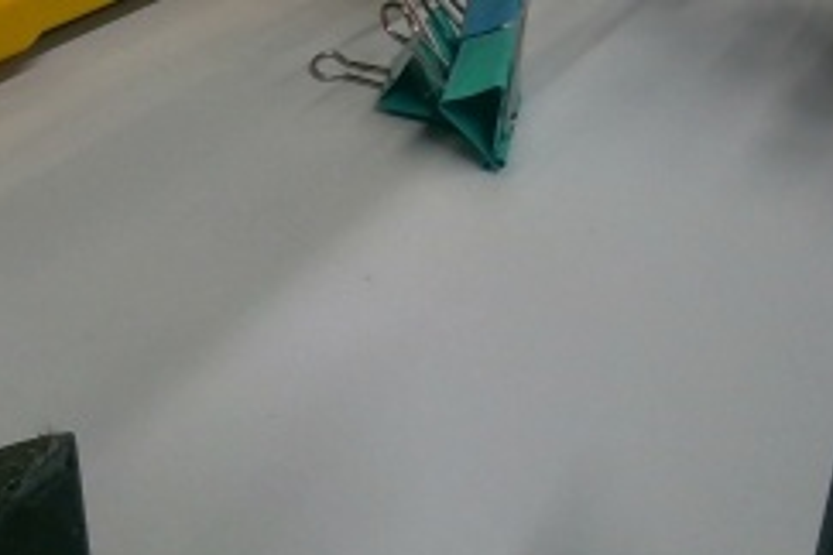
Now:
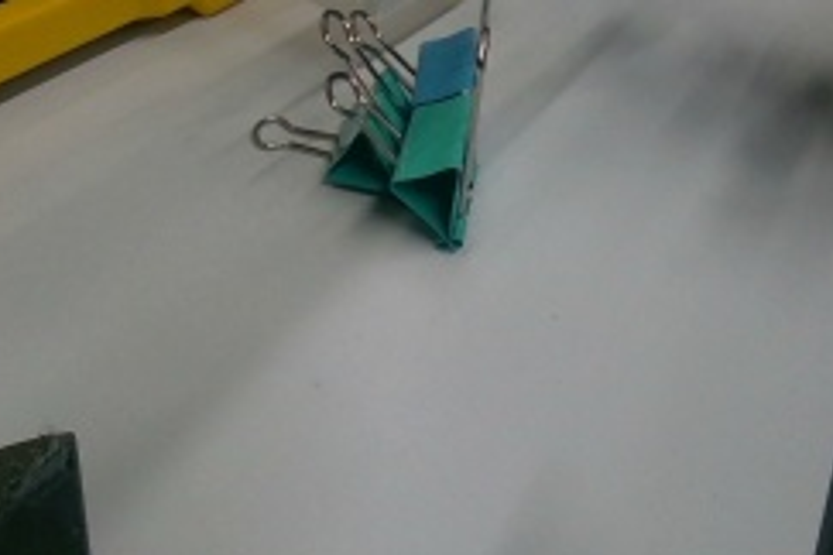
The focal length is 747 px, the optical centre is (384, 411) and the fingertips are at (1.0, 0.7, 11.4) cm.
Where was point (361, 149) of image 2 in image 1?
[412, 76]
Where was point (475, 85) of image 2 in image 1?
[520, 18]
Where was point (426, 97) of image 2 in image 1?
[475, 29]
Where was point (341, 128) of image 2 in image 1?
[393, 61]
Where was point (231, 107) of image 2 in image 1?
[293, 42]
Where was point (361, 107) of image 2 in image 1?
[413, 35]
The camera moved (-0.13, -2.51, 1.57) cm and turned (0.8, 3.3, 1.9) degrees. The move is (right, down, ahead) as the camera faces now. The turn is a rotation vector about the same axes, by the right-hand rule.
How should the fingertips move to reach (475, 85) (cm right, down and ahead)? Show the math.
In image 1: (520, 18)
Lens distortion: small
With the camera's turn undone = (520, 18) rotated by (-0.8, -3.3, -1.9) degrees = (462, 31)
Shift in y = 31 - 85 = -54 px
Pixels from centre = 31 - 411 = -380 px
Depth = (focal length · move down - pixels from centre · move ahead) / shift = (747 · (-2.51) - (-380) · 1.57) / (-54) = (-1874.97 - (-596.6)) / (-54) = -1278.37 / (-54) = 23.7 cm
Right of the camera = (x - centre x) · depth / focal length = (475 - 384) · 23.7 / 747 = 2.9 cm
Down from the camera = (y - centre y) · depth / focal length = (85 - 411) · 23.7 / 747 = -10.3 cm
Offset = (right, down, depth) - fingertips = (2.9, -10.3, 23.7) - (1.0, 0.7, 11.4) = (1.9, -11.0, 12.3) cm
Would closing now pinch that exact spot? no
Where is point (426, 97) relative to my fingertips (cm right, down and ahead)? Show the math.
In image 1: (475, 29)
Lens distortion: small
With the camera's turn undone = (475, 29) rotated by (-0.8, -3.3, -1.9) degrees = (419, 42)
Shift in y = 42 - 97 = -55 px
Pixels from centre = 42 - 411 = -369 px
Depth = (focal length · move down - pixels from centre · move ahead) / shift = (747 · (-2.51) - (-369) · 1.57) / (-55) = (-1874.97 - (-579.33)) / (-55) = -1295.64 / (-55) = 23.6 cm
Right of the camera = (x - centre x) · depth / focal length = (426 - 384) · 23.6 / 747 = 1.3 cm
Down from the camera = (y - centre y) · depth / focal length = (97 - 411) · 23.6 / 747 = -9.9 cm
Offset = (right, down, depth) - fingertips = (1.3, -9.9, 23.6) - (1.0, 0.7, 11.4) = (0.3, -10.6, 12.2) cm
Would closing now pinch that exact spot? no
